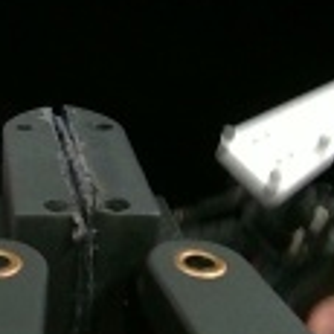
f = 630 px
Relative to the camera, the spot at pixel (306, 256) sits at a depth of 355 millimeters.
From the look of it, the spot at pixel (131, 140) is 1353 millimeters from the camera.
Going straight from the spot at pixel (131, 231) to the spot at pixel (126, 225) covers 1 millimeter.
Taking depth into account, the spot at pixel (248, 167) and the spot at pixel (306, 256) are 54 millimeters apart.
